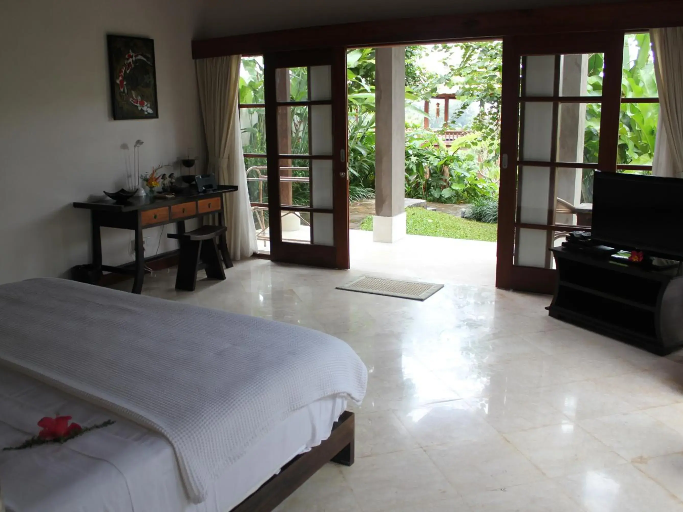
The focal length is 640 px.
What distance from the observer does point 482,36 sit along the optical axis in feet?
15.8

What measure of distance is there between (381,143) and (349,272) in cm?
183

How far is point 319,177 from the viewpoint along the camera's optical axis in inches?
232

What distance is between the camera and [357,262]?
617 cm

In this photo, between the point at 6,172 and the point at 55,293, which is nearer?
the point at 55,293

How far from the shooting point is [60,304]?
9.56 feet

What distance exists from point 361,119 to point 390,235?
239 cm

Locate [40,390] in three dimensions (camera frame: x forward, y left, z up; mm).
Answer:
(2085, 989, -441)

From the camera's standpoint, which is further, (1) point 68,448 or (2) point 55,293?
(2) point 55,293

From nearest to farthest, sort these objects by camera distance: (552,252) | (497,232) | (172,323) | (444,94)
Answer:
1. (172,323)
2. (552,252)
3. (497,232)
4. (444,94)

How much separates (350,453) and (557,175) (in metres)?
3.05

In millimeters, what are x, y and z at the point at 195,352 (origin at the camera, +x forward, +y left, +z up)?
(2335, 536, -355)

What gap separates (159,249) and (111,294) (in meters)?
2.94

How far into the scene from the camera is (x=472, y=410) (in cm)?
316

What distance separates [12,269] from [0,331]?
7.62ft

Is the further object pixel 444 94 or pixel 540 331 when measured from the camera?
pixel 444 94

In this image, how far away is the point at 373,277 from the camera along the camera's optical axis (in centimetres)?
560

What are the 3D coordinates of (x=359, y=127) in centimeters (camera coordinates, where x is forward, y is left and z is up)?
(877, -25, 176)

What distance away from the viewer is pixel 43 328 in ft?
8.50

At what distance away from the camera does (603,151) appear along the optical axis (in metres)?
4.58

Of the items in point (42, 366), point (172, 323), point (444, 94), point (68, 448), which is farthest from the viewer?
point (444, 94)

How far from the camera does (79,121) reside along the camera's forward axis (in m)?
5.00

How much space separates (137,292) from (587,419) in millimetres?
3375
